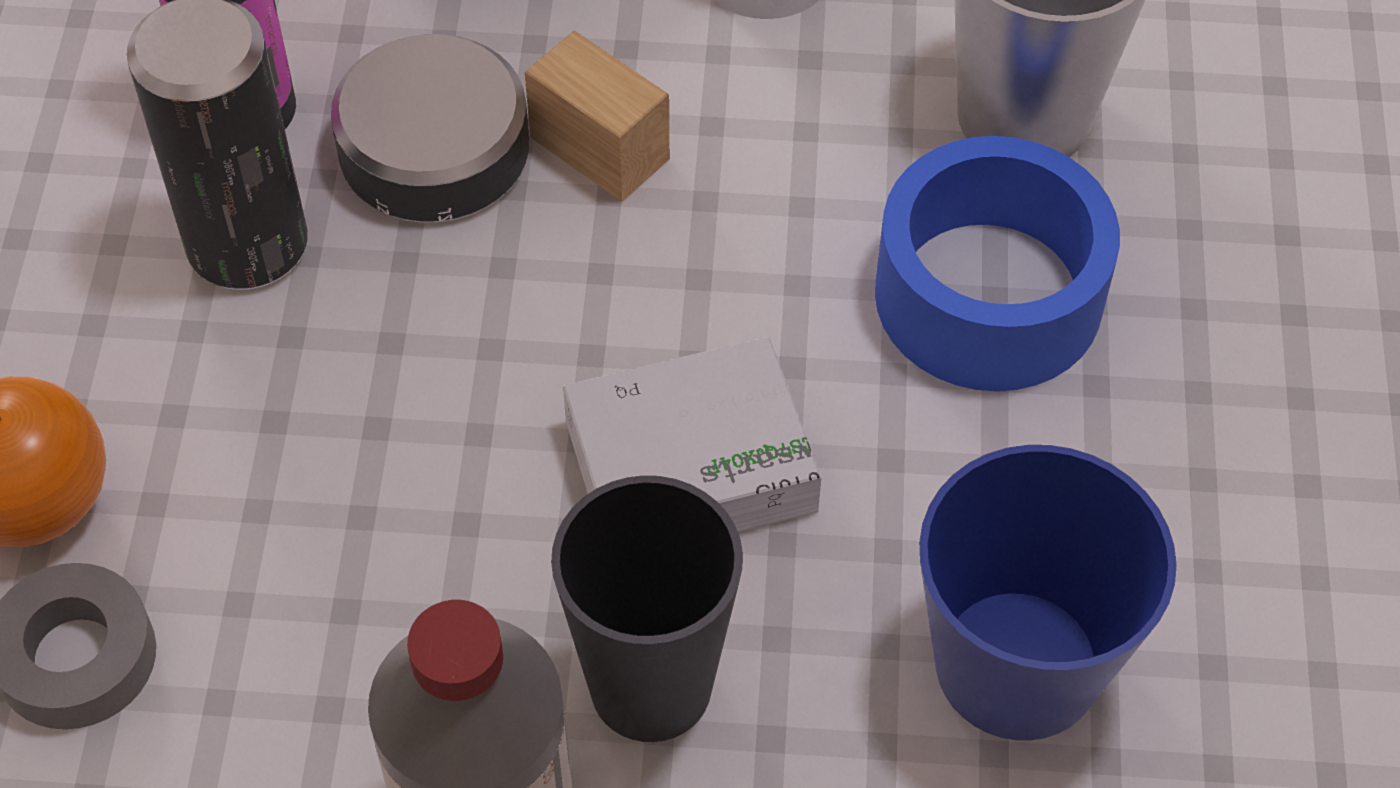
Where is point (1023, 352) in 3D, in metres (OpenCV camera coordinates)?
(0.132, -0.017, 0.958)

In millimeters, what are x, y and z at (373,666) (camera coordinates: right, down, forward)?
(-127, 106, 911)

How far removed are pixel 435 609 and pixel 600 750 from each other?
0.517 feet

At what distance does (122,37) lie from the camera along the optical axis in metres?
1.08

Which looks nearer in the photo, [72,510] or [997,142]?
[72,510]

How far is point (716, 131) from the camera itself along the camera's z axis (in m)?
1.06

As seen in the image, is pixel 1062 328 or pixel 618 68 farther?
pixel 618 68

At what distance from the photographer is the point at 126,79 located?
1071 mm

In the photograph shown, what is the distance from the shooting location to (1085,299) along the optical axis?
948mm

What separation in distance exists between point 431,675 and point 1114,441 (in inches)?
13.68

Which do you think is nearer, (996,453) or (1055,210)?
(996,453)

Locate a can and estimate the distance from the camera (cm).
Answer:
[219, 140], 91.9 cm

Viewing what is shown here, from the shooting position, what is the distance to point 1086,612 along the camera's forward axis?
0.91 m

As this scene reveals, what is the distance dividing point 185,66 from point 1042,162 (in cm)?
35.4

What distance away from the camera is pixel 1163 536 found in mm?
842

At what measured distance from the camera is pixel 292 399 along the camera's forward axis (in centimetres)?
97.7

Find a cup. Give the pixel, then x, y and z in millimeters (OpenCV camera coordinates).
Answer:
[1040,585], at (134, 75, 919)

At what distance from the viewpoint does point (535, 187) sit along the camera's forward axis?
1.04 meters

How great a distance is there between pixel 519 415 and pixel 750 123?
0.18m
